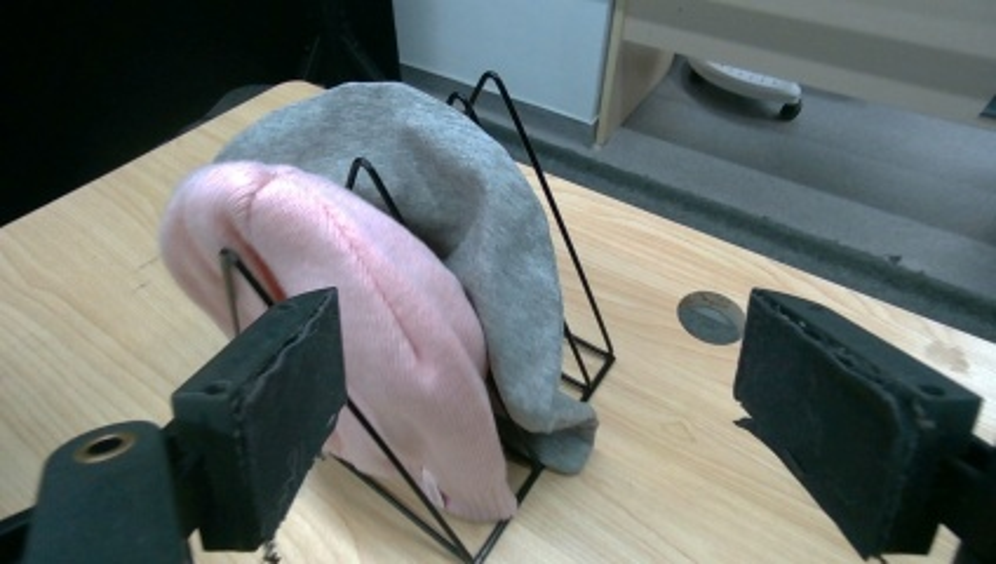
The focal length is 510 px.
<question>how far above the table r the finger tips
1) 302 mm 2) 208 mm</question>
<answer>2</answer>
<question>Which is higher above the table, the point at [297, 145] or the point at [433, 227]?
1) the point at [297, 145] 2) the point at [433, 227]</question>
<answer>1</answer>
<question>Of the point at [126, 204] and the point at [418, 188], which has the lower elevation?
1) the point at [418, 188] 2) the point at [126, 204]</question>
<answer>2</answer>
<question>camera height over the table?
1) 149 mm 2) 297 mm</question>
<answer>2</answer>
